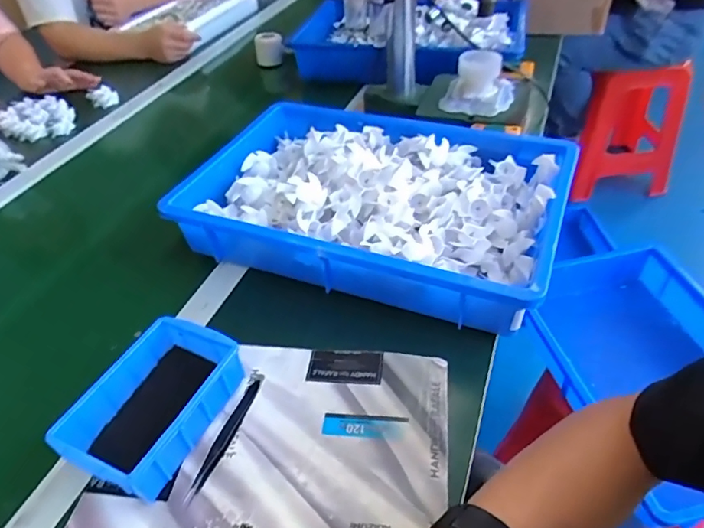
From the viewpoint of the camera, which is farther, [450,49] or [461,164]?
[450,49]

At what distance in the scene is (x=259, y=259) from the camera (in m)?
0.577

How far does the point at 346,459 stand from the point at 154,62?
1039 mm

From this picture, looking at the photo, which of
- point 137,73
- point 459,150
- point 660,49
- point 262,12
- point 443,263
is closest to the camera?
point 443,263

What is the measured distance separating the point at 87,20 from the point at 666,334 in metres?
1.427

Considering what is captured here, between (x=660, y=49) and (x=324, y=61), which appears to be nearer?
(x=324, y=61)

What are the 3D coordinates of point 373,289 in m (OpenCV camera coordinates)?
(0.023, 0.027, 0.527)

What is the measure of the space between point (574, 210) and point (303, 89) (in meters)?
1.125

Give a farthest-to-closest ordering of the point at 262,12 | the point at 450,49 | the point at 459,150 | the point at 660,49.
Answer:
the point at 660,49
the point at 262,12
the point at 450,49
the point at 459,150

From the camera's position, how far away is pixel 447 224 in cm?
56.6

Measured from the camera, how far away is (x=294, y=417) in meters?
0.453

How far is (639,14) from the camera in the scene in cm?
151.5

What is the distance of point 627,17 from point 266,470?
5.502 feet

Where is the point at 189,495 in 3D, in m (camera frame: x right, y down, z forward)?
(-0.132, 0.188, 0.409)

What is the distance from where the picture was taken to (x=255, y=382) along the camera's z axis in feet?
1.592

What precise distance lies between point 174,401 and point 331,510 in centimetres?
18.7

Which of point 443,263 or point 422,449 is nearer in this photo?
point 422,449

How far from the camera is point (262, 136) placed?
0.751 m

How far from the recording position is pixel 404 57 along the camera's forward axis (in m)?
0.740

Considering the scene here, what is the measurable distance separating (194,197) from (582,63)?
1458 mm

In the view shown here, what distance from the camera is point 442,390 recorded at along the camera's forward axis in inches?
18.30

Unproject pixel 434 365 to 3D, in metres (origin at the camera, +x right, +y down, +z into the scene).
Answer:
(0.079, 0.097, 0.483)

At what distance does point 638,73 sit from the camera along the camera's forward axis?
160.2 cm
